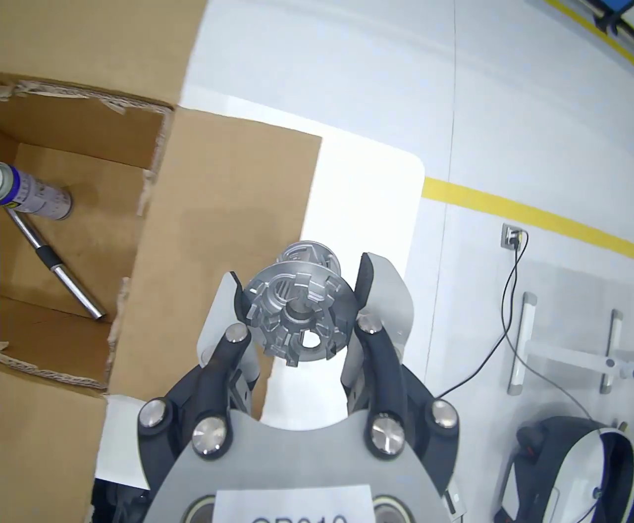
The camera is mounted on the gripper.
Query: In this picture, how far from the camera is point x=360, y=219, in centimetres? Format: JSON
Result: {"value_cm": 38.4}
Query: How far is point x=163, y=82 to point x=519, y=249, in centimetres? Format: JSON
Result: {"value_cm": 149.5}
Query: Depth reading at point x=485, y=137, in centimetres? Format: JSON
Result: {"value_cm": 120.1}
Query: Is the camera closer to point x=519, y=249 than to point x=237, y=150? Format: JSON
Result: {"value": false}
